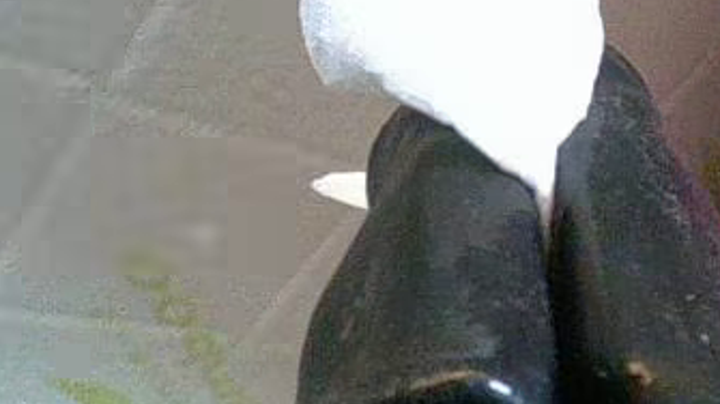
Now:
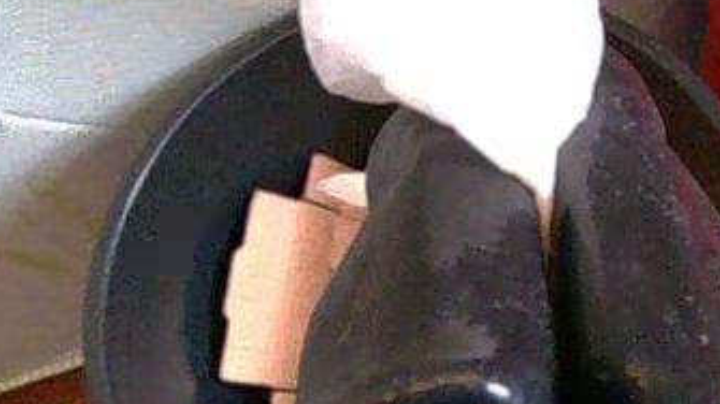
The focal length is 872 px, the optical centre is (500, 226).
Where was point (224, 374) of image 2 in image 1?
out of view
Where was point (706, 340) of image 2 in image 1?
on the gripper
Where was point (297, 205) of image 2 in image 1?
out of view
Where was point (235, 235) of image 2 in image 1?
out of view
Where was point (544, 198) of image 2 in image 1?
moved
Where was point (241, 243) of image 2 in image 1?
out of view
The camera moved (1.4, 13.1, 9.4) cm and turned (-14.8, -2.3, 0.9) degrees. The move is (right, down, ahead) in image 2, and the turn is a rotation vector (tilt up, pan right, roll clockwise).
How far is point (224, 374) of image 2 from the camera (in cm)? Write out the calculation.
Same point in image 1: out of view, so can't triangulate
Depth by eye: about 44.4 cm
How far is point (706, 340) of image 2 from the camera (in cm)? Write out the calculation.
Same point in image 1: it moves with the camera, so can't triangulate
Depth by eye: about 5.8 cm
